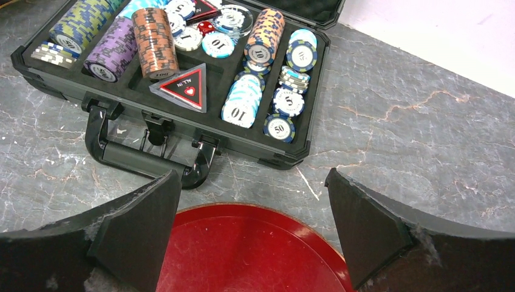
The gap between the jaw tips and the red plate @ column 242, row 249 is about 6.3 inches.
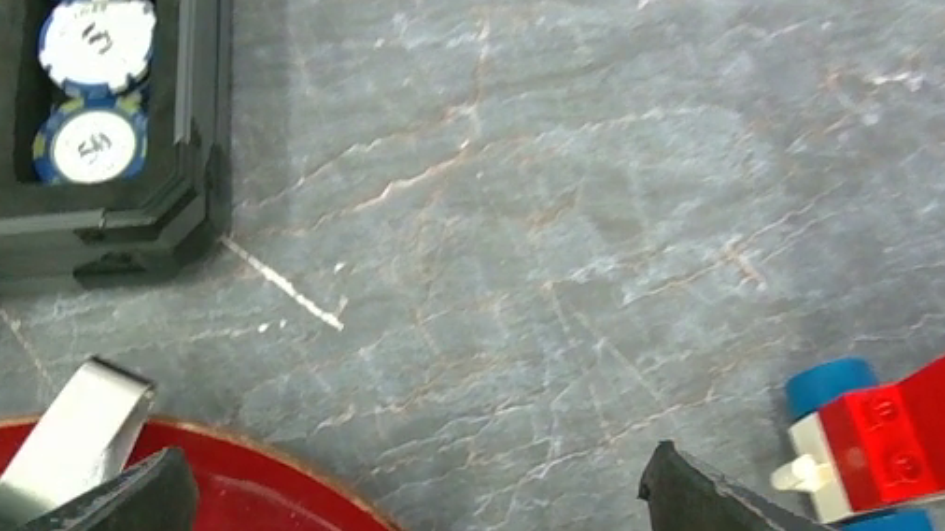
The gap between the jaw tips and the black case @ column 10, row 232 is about 6.5 inches.
